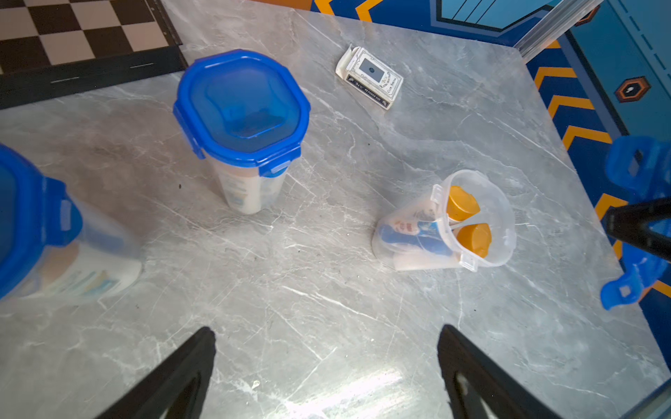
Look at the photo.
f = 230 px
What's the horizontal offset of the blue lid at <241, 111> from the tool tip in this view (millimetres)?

Left: 58mm.

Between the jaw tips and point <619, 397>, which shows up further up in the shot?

The jaw tips.

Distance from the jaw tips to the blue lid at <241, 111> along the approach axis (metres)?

0.105m.

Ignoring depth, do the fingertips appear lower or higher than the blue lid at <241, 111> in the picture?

Lower.

